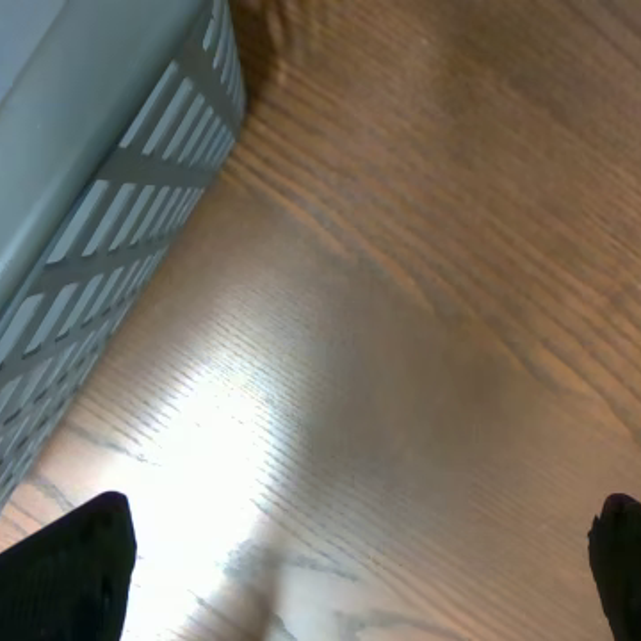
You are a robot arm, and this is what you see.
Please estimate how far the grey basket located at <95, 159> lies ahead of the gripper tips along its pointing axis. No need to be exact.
About 5 cm
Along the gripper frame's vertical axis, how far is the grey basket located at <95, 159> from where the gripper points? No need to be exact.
Up: 5 cm
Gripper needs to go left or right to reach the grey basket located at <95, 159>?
Left
